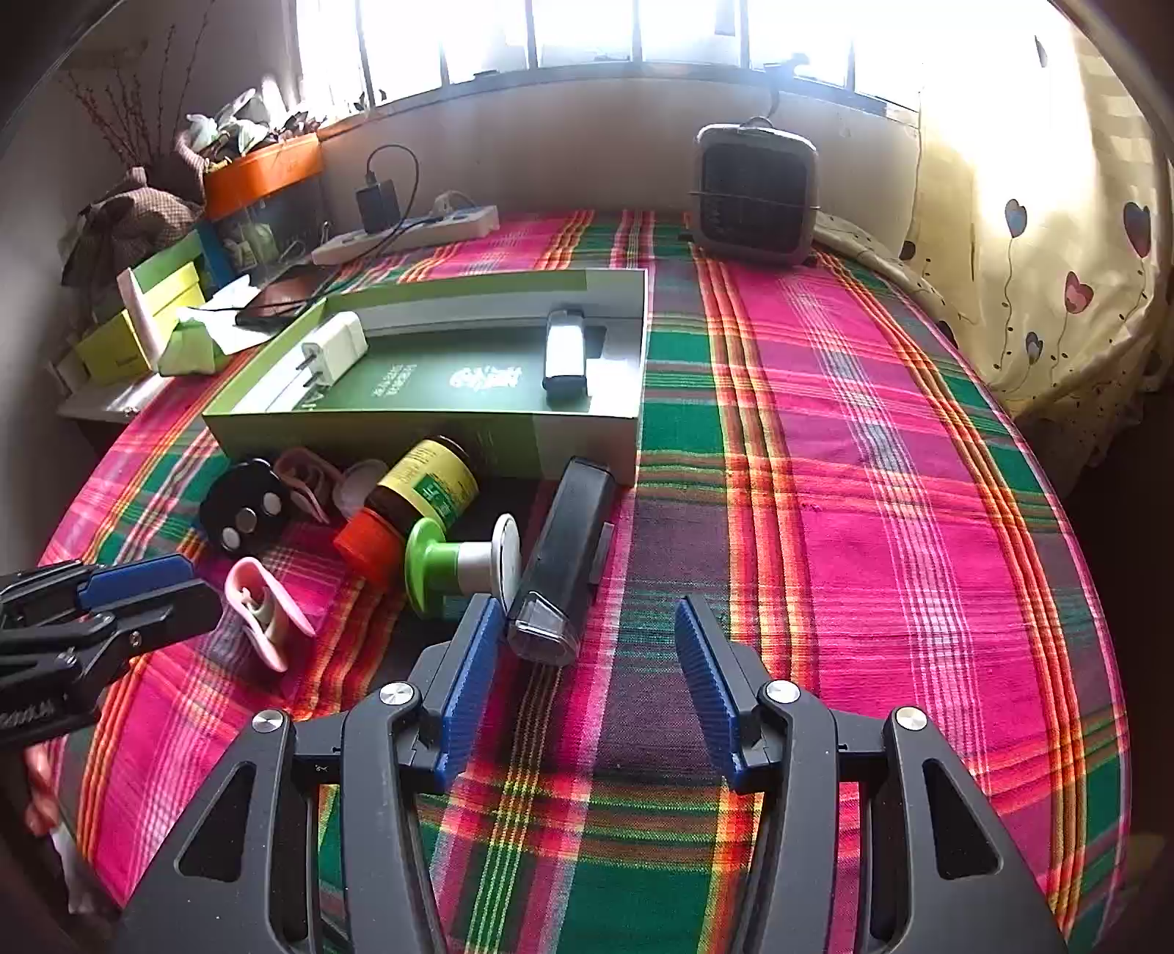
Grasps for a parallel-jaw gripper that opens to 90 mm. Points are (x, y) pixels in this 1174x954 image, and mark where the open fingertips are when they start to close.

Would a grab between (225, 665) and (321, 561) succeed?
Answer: Yes

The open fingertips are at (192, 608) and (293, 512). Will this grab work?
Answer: No

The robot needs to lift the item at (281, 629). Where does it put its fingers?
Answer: [[237, 653], [310, 578]]

